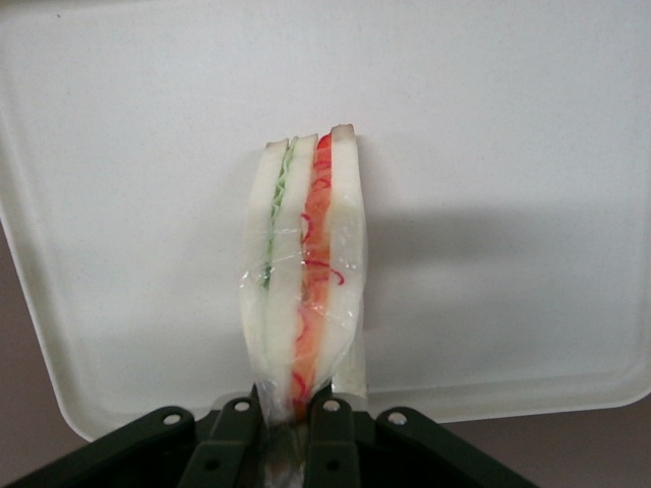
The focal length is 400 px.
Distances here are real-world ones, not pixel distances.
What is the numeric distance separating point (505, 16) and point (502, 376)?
207 millimetres

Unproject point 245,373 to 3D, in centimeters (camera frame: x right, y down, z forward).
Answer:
(-5.3, 7.9, 25.1)

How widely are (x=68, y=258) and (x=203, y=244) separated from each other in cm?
8.3

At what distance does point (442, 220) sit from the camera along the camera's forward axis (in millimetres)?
226

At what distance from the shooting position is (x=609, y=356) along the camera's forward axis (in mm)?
246

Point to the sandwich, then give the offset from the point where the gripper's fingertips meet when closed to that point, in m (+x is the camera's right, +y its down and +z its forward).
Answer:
(305, 275), offset (0.004, -0.043, -0.021)

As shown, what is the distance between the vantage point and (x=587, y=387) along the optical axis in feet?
0.822

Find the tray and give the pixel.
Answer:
[509,151]

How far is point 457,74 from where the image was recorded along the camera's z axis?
20.7 cm

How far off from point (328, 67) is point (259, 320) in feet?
0.463

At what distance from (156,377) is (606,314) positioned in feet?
0.933

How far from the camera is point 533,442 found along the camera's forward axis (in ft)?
0.858

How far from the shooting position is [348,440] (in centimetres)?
9.7

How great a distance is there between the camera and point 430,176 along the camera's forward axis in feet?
0.720

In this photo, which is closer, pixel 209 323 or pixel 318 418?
pixel 318 418

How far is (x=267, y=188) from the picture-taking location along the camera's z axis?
172mm

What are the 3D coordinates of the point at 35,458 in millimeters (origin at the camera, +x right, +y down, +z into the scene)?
(-201, 143, 271)

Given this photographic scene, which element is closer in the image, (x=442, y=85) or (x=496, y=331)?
(x=442, y=85)

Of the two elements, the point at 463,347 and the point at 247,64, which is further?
the point at 463,347
